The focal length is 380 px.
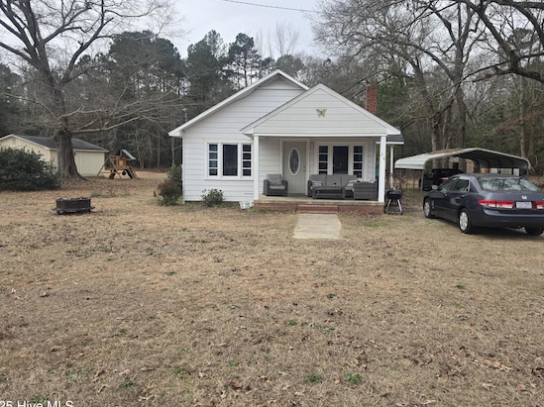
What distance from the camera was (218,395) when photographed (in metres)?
2.80

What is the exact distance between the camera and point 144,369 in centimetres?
314

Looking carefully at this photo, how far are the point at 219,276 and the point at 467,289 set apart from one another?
11.2 ft

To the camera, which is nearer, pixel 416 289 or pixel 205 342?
pixel 205 342

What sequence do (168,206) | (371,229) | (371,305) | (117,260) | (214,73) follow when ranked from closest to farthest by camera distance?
(371,305)
(117,260)
(371,229)
(168,206)
(214,73)

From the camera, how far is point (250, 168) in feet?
49.5

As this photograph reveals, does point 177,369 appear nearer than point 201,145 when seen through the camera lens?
Yes

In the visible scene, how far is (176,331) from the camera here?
3.83 meters

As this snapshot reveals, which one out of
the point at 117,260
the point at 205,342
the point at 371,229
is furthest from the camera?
the point at 371,229

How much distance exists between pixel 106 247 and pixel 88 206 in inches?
219

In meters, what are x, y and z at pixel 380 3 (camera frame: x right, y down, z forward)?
(4.29, -7.94, 14.80)

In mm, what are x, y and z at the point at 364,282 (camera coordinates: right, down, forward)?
(1297, 1109, 5379)

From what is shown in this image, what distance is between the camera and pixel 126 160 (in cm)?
3244

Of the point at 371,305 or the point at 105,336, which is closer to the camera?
the point at 105,336

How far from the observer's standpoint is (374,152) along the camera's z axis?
14702mm

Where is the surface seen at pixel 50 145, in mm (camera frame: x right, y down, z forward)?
(-18681, -4961, 33178)

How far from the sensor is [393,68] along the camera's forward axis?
24595mm

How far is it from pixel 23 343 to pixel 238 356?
1.98 metres

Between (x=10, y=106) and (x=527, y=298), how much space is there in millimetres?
48270

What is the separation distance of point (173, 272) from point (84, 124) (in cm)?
2527

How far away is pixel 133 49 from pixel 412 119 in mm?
22562

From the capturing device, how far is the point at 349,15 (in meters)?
17.2

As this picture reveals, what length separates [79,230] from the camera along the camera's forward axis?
30.9ft
